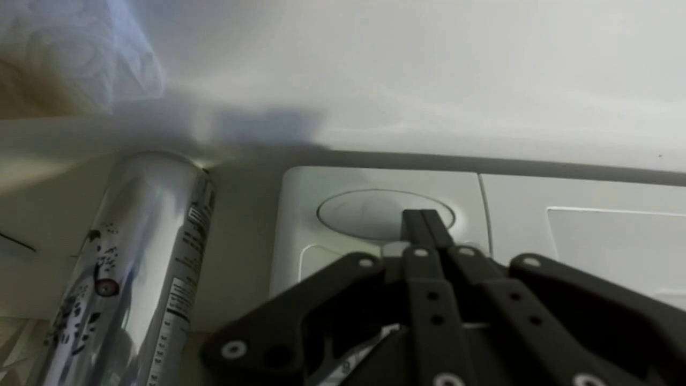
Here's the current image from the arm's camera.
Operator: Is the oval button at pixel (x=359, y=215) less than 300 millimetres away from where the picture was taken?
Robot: yes
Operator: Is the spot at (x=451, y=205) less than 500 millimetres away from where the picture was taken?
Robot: yes
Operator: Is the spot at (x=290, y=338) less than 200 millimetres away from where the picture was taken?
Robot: yes
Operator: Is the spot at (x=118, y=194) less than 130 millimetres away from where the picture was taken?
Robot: no
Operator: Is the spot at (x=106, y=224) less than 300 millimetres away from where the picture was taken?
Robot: yes
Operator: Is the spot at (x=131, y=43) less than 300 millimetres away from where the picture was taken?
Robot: yes
